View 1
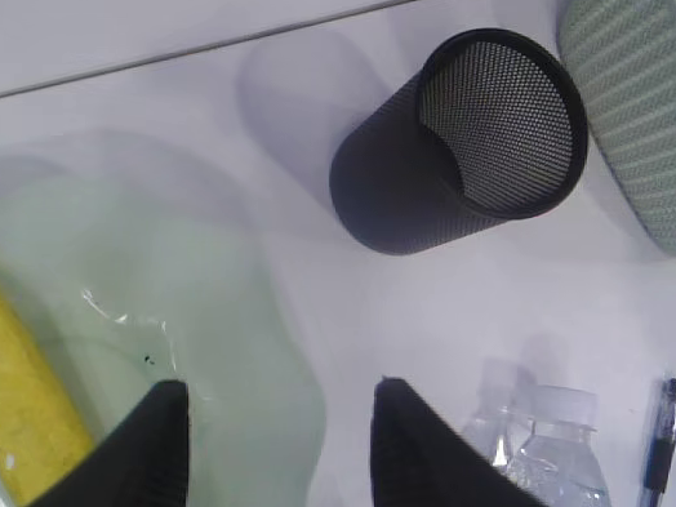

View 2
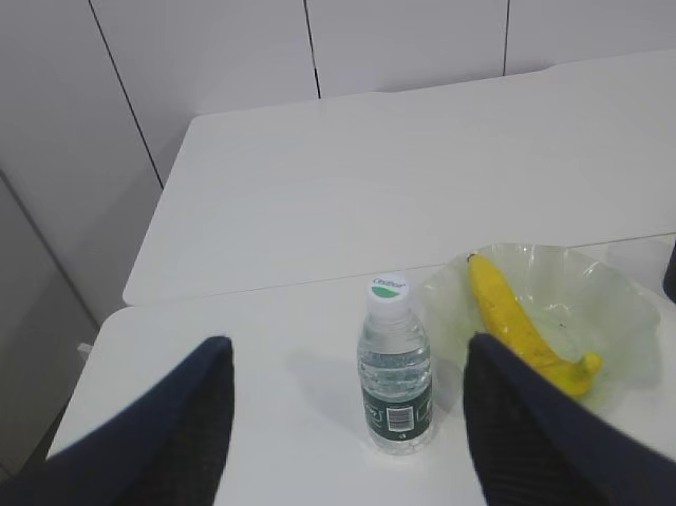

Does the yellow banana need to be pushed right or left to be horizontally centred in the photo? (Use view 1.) right
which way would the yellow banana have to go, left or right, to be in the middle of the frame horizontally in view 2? left
